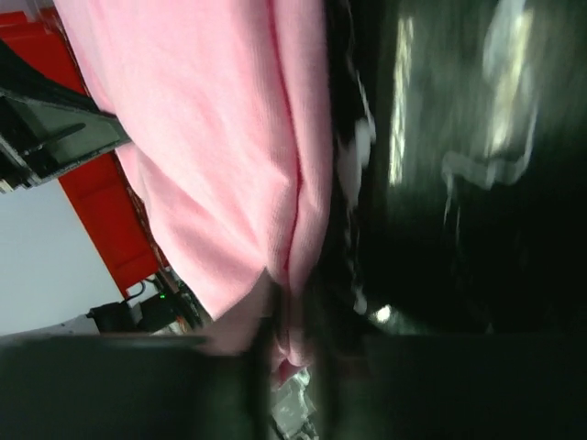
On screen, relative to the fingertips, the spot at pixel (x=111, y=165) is higher.
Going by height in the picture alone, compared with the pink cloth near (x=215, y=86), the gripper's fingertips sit lower.
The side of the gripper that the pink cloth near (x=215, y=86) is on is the left.
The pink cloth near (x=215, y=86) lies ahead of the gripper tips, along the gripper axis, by 3 cm.
